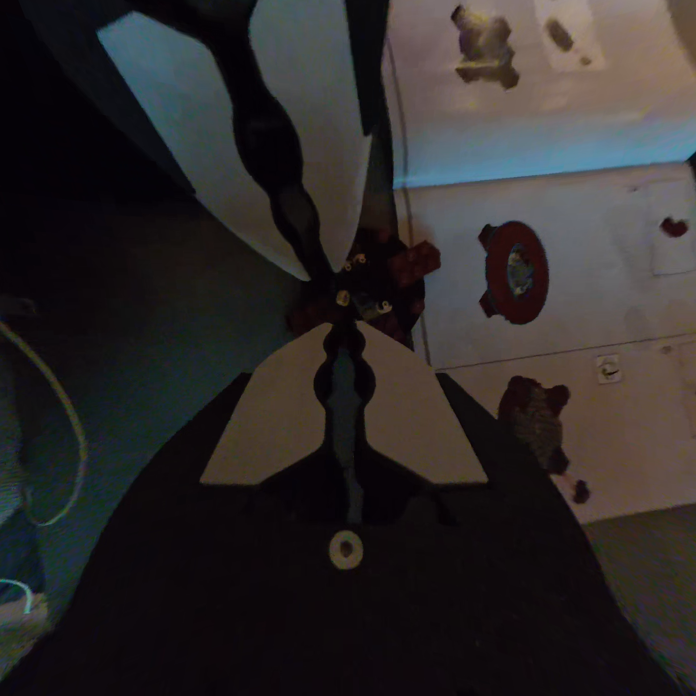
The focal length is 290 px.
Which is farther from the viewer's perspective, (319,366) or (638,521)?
(638,521)

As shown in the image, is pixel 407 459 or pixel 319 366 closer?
pixel 407 459

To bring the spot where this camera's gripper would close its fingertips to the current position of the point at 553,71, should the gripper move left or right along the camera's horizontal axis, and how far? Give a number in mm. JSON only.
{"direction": "right", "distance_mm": 115}

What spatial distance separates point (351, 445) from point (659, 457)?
0.18m

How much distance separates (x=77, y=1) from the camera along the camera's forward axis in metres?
0.07

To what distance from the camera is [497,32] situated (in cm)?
16.3

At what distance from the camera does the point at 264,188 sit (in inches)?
4.11

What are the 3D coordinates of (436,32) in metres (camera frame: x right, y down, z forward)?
(0.049, -0.174, 0.162)

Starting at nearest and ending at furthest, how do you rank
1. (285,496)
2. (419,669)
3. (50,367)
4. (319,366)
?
1. (419,669)
2. (285,496)
3. (319,366)
4. (50,367)

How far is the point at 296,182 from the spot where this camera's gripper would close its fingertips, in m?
0.09

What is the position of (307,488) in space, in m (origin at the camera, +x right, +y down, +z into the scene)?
(-0.010, 0.035, 0.073)

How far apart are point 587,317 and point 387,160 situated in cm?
14.3

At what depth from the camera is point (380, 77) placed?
0.280 ft

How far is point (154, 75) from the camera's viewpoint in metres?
0.08

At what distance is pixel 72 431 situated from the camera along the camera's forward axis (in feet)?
0.49

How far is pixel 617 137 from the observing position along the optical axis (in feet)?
0.53

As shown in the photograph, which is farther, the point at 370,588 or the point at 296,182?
the point at 296,182

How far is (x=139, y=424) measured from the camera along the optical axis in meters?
0.15

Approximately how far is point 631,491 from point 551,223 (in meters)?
0.16

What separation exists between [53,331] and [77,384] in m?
0.03

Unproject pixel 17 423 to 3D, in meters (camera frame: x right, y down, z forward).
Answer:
(-0.164, 0.038, 0.145)

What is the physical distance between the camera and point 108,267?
0.15 metres

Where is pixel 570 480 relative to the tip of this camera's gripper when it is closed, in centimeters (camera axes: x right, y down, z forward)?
(12.6, 8.5, 2.1)

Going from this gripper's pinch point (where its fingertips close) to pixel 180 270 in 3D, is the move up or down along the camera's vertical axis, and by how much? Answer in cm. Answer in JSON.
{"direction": "up", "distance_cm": 3.0}

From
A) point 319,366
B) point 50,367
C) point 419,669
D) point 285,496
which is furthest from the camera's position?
point 50,367

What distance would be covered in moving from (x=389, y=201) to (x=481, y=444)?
138mm

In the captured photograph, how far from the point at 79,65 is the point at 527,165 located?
193 millimetres
